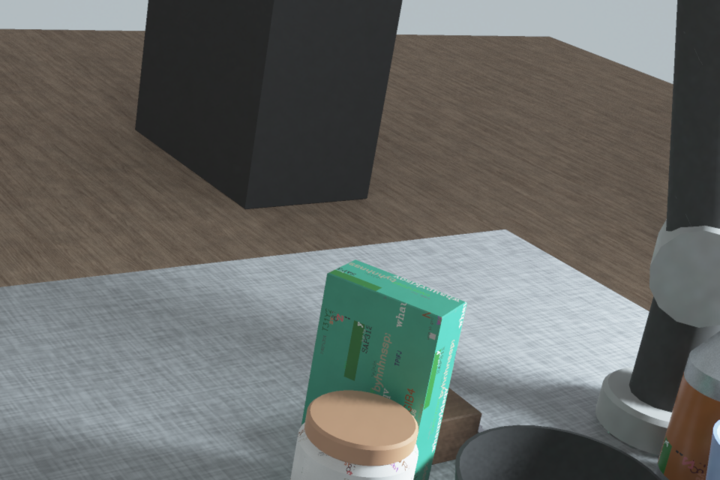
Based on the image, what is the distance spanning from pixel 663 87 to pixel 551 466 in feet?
18.40

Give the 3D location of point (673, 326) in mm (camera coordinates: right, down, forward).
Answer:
(264, 73, 1028)

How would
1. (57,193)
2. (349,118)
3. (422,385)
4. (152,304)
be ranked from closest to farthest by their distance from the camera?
(422,385), (152,304), (57,193), (349,118)

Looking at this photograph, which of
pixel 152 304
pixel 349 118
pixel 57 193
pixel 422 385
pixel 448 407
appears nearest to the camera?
pixel 422 385

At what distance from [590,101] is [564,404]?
4.75m

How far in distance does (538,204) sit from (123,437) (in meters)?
3.32

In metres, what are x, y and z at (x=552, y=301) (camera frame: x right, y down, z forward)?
(0.209, 0.067, 1.328)

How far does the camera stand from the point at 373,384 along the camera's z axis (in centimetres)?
84.8

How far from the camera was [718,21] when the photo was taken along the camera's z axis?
0.94 metres

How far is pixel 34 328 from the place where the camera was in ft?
3.53

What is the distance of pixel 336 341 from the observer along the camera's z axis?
855 mm

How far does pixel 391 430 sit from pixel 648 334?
34.5 cm

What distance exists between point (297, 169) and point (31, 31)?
2.03 metres

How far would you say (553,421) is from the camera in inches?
42.33

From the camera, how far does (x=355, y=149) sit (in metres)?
3.79

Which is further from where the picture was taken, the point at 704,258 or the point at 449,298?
the point at 704,258

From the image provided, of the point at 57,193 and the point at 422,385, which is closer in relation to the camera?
the point at 422,385

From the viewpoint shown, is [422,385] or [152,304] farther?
[152,304]

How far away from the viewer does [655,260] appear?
1000 mm

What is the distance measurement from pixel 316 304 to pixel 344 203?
2.62m

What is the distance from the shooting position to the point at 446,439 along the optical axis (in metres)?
0.97

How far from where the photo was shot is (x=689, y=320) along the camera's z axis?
39.62 inches

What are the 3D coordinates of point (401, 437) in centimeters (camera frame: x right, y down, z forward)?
(2.7, 12.8, 79.0)
